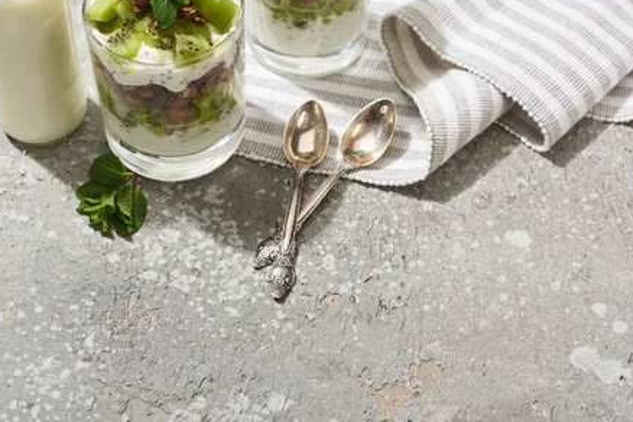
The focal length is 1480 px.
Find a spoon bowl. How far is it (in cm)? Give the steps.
Position in the image: (369, 133)
Opposite edges: (350, 165), (389, 100)
Span in pixels = sqrt((389 - 350)^2 + (165 - 100)^2) = 76 px
True span ≈ 4.1 cm
Depth = focal length * true span / span in pixels = 1480 * 4.1 / 76 = 79.8 cm
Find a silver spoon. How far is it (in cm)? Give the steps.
Position in the image: (302, 159)
Opposite edges: (278, 298), (312, 101)
Span in pixels = sqrt((312 - 278)^2 + (298 - 101)^2) = 200 px
True span ≈ 10.7 cm
Depth = focal length * true span / span in pixels = 1480 * 10.7 / 200 = 79.2 cm
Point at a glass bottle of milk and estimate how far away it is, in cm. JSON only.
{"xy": [23, 20], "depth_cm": 72.7}
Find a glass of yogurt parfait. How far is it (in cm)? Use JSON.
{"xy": [169, 62], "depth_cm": 70.1}
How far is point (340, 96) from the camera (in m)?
0.833
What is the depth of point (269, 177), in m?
0.793
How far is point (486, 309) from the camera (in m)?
0.745
